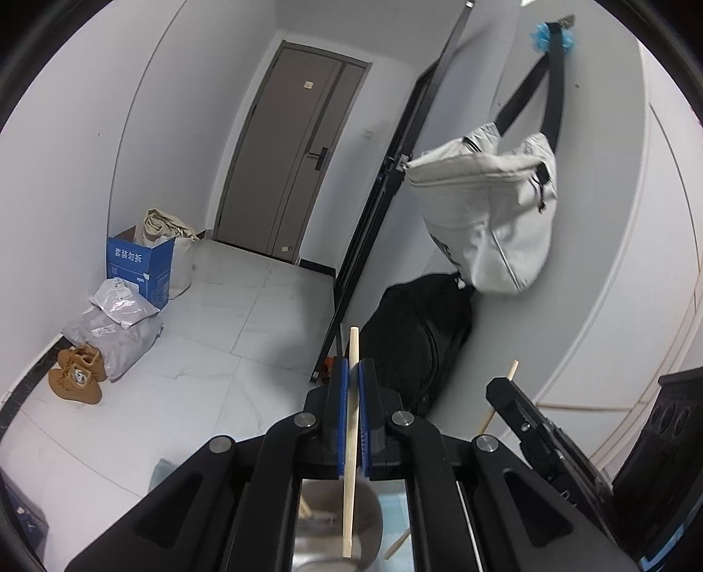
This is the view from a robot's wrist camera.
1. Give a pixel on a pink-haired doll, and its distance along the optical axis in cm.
I can't answer that: there isn't a pink-haired doll in the photo.
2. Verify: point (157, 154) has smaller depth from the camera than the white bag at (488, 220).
No.
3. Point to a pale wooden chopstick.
(350, 475)
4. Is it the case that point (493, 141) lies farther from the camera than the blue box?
No.
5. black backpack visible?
Yes.
